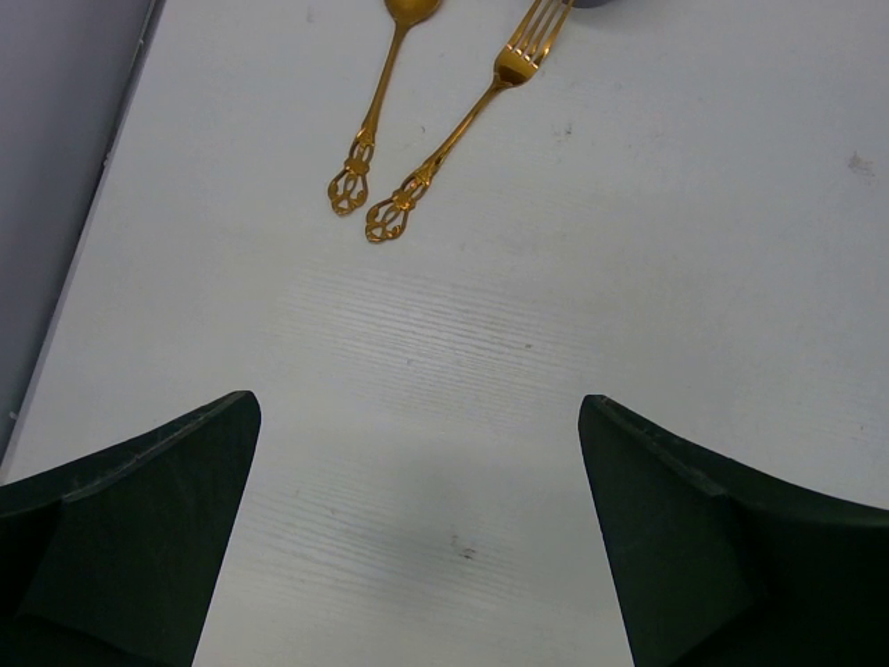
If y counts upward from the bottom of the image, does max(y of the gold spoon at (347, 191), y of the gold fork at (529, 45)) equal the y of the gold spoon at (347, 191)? no
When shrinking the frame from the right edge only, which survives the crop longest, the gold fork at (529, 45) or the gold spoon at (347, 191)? the gold spoon
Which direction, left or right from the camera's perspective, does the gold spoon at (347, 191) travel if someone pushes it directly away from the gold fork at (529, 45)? left
